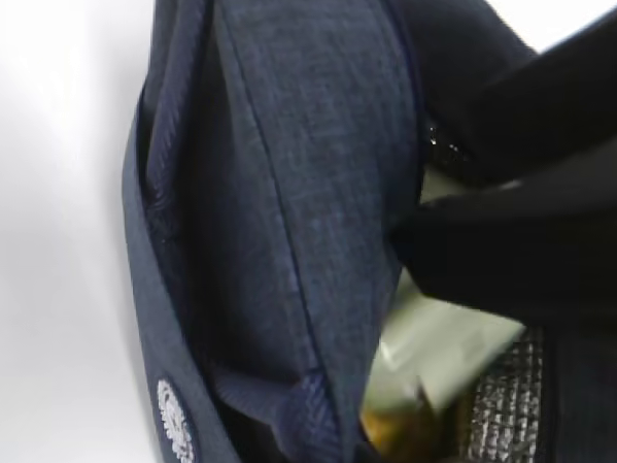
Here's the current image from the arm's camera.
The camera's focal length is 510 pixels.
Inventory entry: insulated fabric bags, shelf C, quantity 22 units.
1. Figure out the depth difference between the point at [516, 18] and the closer point at [320, 235]
No need to be exact.
approx. 34 cm
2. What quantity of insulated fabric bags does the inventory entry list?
The entry lists 22 units.
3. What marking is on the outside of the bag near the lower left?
A round patch with a white design
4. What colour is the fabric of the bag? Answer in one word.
Blue
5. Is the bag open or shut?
The bag is open, with some of its contents showing.
